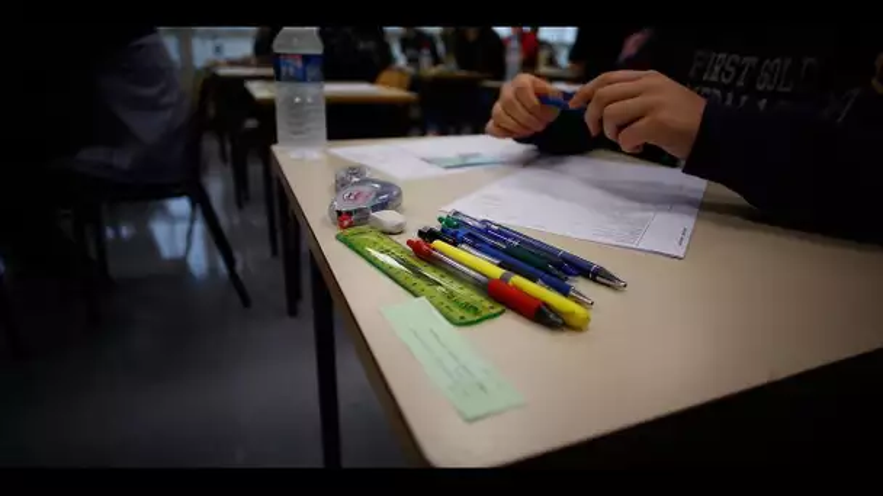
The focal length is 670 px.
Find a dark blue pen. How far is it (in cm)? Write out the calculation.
Pixel: (517, 266)
Edge pixels: (442, 228), (593, 303)
Apparent size = sqrt((593 - 442)**2 + (303 - 228)**2) = 169 px
Real size ~ 12.3 cm
Depth = focal length * real size / apparent size = 670 * 12.3 / 169 = 48.8 cm
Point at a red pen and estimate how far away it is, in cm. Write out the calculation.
Pixel: (493, 287)
Edge pixels: (408, 241), (562, 325)
Apparent size = sqrt((562 - 408)**2 + (325 - 241)**2) = 175 px
Real size ~ 11.4 cm
Depth = focal length * real size / apparent size = 670 * 11.4 / 175 = 43.6 cm
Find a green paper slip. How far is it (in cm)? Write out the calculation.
Pixel: (450, 361)
Edge pixels: (395, 305), (501, 411)
Apparent size = sqrt((501 - 395)**2 + (411 - 305)**2) = 150 px
Real size ~ 8.5 cm
Depth = focal length * real size / apparent size = 670 * 8.5 / 150 = 38.0 cm
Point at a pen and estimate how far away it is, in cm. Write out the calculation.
Pixel: (554, 251)
Edge pixels: (452, 211), (626, 284)
Apparent size = sqrt((626 - 452)**2 + (284 - 211)**2) = 189 px
Real size ~ 13.9 cm
Depth = focal length * real size / apparent size = 670 * 13.9 / 189 = 49.3 cm
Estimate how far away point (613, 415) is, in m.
0.342
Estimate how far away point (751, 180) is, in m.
0.622
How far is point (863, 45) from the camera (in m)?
0.826
